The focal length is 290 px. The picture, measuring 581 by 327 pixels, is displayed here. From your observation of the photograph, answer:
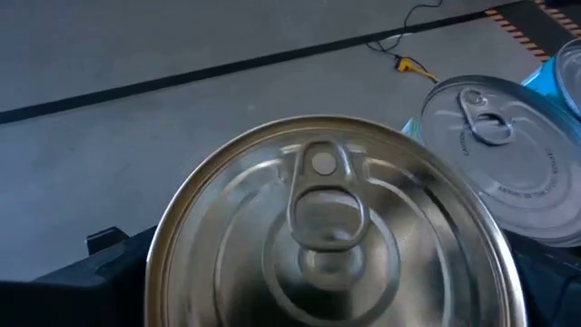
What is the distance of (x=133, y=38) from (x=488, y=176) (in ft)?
6.146

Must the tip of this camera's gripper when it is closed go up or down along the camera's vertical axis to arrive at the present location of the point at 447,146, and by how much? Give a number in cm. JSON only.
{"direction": "up", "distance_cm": 2.8}

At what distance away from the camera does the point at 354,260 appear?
7.5cm

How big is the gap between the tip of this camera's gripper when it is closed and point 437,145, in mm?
65

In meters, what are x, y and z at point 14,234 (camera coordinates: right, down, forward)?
(-0.982, 0.239, 1.027)

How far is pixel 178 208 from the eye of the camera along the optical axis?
0.076 m

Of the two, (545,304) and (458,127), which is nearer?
(545,304)

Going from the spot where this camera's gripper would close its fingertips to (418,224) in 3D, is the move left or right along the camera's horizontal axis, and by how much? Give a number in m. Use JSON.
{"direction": "right", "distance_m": 0.024}

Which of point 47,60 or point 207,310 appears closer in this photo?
point 207,310

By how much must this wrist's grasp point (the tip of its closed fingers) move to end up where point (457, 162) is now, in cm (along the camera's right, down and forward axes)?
(6.2, -2.1, 1.8)

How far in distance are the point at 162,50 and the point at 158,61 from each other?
8.6cm

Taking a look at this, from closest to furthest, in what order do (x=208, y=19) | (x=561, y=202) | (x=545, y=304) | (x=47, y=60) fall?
(x=545, y=304)
(x=561, y=202)
(x=47, y=60)
(x=208, y=19)

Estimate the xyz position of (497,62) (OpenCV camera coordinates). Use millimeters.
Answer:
(1340, -688, 1910)

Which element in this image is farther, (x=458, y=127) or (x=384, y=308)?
(x=458, y=127)

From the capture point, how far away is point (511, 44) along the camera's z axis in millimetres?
2047

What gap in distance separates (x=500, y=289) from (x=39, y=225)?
1387 millimetres

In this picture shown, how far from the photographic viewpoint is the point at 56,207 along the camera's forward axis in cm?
108.9

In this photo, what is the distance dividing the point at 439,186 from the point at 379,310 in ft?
0.123

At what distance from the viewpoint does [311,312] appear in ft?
0.232

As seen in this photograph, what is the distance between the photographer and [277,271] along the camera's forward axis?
74 millimetres

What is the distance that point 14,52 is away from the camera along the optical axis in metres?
1.441

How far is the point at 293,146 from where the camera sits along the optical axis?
0.087 m

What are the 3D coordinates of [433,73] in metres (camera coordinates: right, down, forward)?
(0.845, -0.565, 1.757)

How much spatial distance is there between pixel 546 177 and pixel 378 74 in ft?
5.516

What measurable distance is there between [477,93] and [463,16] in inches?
97.57

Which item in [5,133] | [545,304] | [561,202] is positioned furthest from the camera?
[5,133]

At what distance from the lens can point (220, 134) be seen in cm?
133.3
